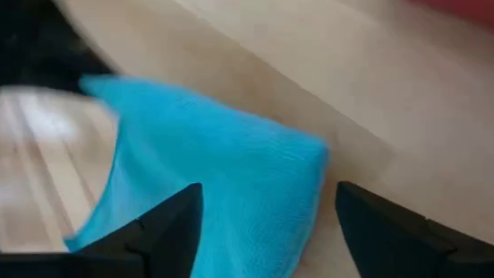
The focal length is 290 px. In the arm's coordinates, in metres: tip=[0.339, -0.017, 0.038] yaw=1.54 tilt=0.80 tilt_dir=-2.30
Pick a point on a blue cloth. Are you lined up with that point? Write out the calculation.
Blue cloth: at (264, 152)
Where the gripper would land if lowered vertically: (310, 190)
Error right in the picture ≈ -0.021 m
Error up in the picture ≈ 0.018 m
Picture right, in the arm's axes = (cos(yaw), sin(yaw)) = (cos(1.54), sin(1.54)) = (0.031, 1.000)
Picture up, in the arm's axes = (-sin(yaw), cos(yaw)) = (-1.000, 0.031)
Move = error right · picture right + error up · picture up = -0.021 · (0.031, 1.000) + 0.018 · (-1.000, 0.031) = (-0.019, -0.020) m
Goal = tip + move = (0.339, -0.017) + (-0.019, -0.020) = (0.320, -0.037) m
Length of the move = √((-0.019)² + (-0.020)²) = 0.028 m
Lined up (within 0.02 m)? 0.028 ≥ 0.02, so no
